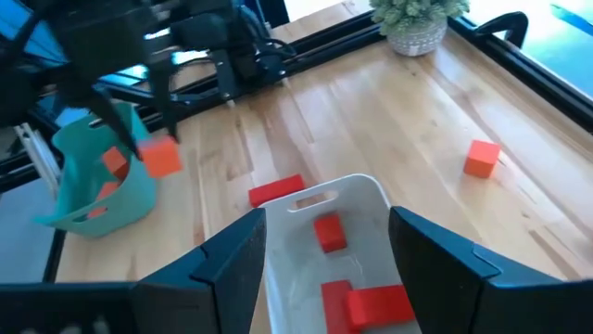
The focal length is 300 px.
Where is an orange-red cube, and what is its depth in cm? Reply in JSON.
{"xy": [485, 151], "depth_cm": 34.5}
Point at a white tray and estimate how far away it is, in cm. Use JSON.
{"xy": [301, 267], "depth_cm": 34.6}
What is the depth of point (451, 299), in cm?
6.8
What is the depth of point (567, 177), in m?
0.336
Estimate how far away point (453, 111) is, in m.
0.425
